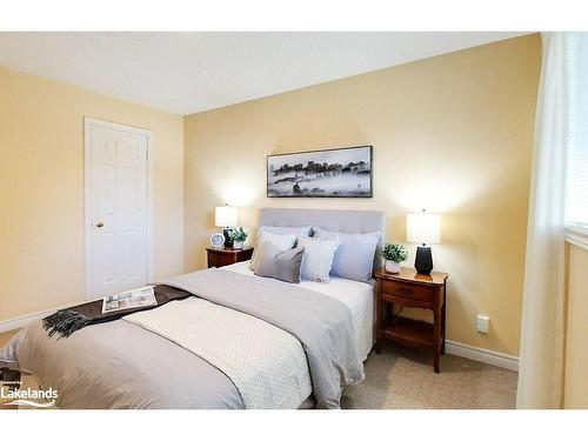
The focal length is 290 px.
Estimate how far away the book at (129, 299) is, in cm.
187.3
